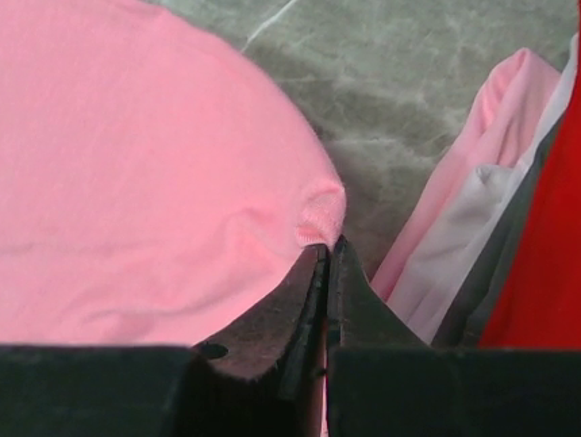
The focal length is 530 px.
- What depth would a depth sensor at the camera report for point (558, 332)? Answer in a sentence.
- Point (558, 332) sits 16.3 centimetres from the camera.
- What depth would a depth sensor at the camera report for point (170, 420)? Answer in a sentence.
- Point (170, 420) sits 3.3 centimetres from the camera.
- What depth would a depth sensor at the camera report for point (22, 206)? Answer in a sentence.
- Point (22, 206) sits 24.1 centimetres from the camera.
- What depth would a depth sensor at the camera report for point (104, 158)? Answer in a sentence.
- Point (104, 158) sits 23.7 centimetres from the camera.
